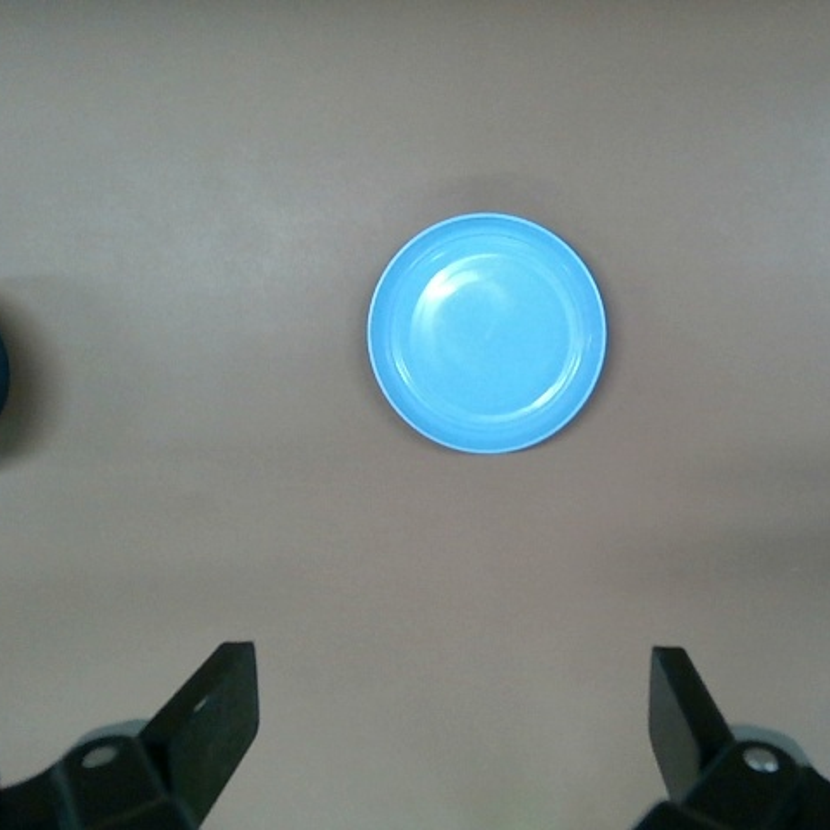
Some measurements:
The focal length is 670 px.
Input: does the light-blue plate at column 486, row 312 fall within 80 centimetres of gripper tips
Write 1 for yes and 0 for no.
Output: 1
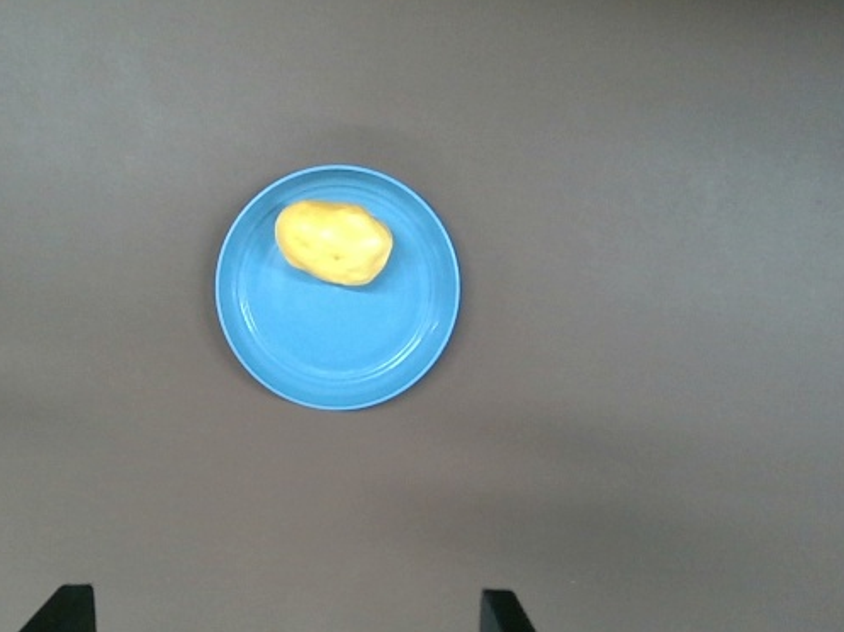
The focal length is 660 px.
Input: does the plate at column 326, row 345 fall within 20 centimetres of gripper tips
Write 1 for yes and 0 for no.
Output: 0
